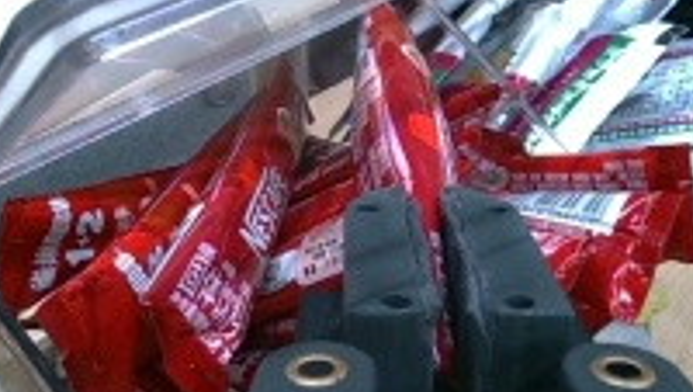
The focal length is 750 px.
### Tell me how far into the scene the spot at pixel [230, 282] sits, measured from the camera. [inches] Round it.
roughly 5 inches

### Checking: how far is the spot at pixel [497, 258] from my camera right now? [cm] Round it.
roughly 9 centimetres

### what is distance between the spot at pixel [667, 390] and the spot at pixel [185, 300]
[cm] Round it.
roughly 8 centimetres

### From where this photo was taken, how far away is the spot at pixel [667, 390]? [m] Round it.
roughly 0.07 metres

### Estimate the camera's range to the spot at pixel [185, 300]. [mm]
roughly 122 millimetres

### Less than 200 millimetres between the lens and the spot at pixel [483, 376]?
yep

